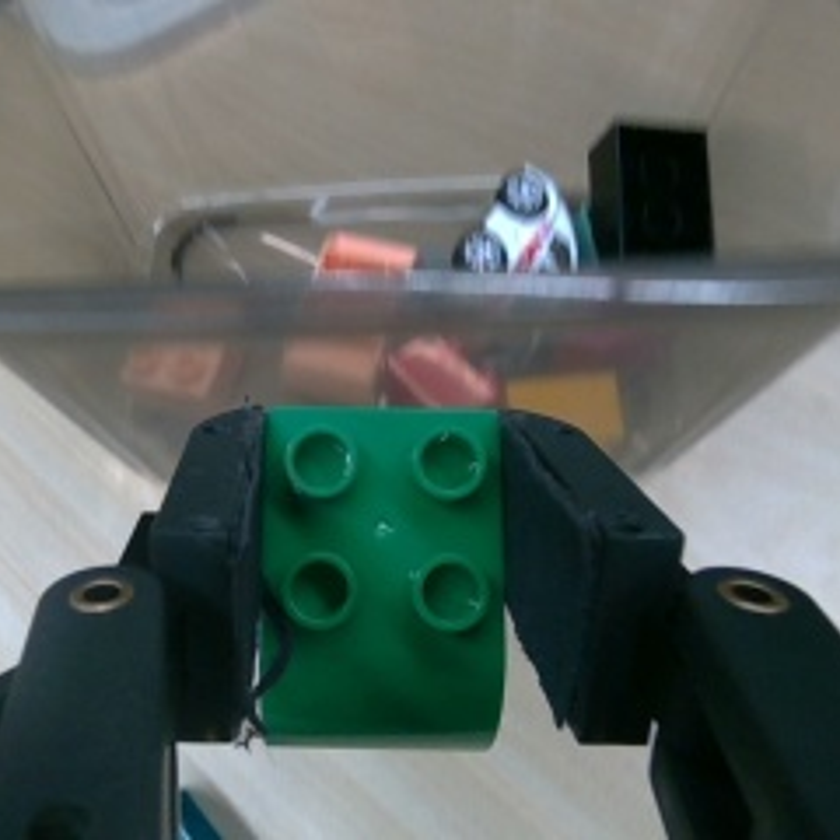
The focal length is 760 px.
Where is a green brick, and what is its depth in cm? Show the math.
Location: (383, 582)
Edge pixels: (383, 411), (383, 743)
Size in the image = 743 - 411 = 332 px
True size ≈ 4.3 cm
Distance from the camera = focal length × true size / size in the image = 760 × 4.3 / 332 = 9.8 cm
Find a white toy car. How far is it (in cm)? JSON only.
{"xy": [523, 239], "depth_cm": 23.8}
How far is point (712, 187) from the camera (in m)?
0.243
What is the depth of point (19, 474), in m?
0.270
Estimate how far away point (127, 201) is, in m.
0.296
